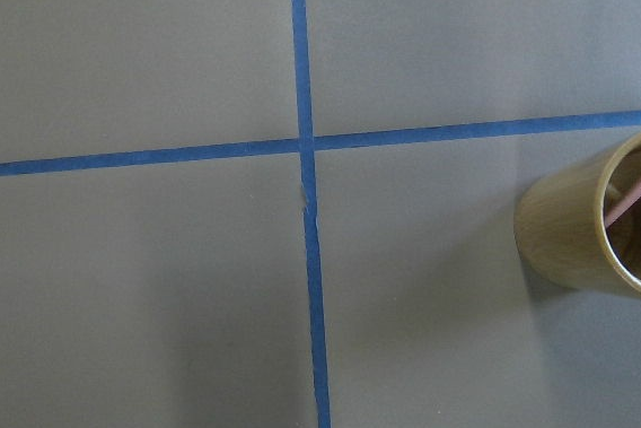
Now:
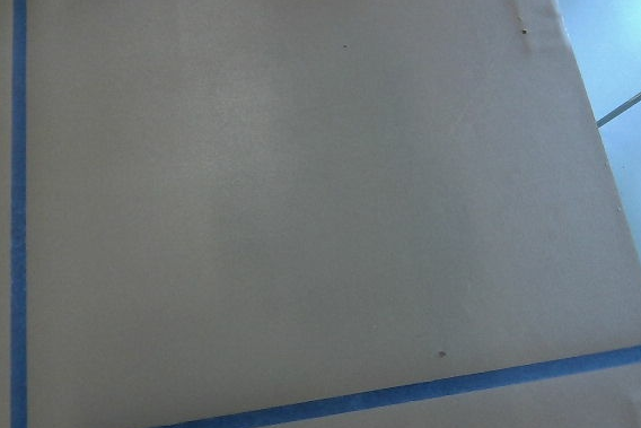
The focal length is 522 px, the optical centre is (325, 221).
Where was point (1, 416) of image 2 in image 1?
[290, 110]
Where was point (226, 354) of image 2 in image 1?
[484, 71]
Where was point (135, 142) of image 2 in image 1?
out of view
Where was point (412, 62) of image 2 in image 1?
out of view
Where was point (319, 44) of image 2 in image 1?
out of view
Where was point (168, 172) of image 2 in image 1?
out of view
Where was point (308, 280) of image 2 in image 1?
[563, 11]
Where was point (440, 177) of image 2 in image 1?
out of view
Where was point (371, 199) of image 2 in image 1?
out of view
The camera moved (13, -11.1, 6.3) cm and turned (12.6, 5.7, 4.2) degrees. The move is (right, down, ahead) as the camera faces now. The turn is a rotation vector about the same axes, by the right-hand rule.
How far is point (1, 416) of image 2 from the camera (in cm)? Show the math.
In image 1: (290, 110)
Lens distortion: small
Corrected for the turn = (290, 110) rotated by (-12.6, -5.7, -4.2) degrees = (235, 231)
Parallax in x = 235 - 1 = 234 px
Pixels from centre = 235 - 325 = -90 px
Depth = (focal length * move right - pixels from centre * move ahead) / parallax = (522 * 13 - (-90) * 6.3) / 234 = (6786 - (-567)) / 234 = 7353 / 234 = 31.4 cm
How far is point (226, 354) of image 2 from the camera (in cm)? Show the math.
In image 1: (484, 71)
Lens distortion: small
Corrected for the turn = (484, 71) rotated by (-12.6, -5.7, -4.2) degrees = (417, 183)
Parallax in x = 417 - 226 = 191 px
Pixels from centre = 417 - 325 = 92 px
Depth = (focal length * move right - pixels from centre * move ahead) / parallax = (522 * 13 - 92 * 6.3) / 191 = (6786 - 579.6) / 191 = 6206.4 / 191 = 32.5 cm
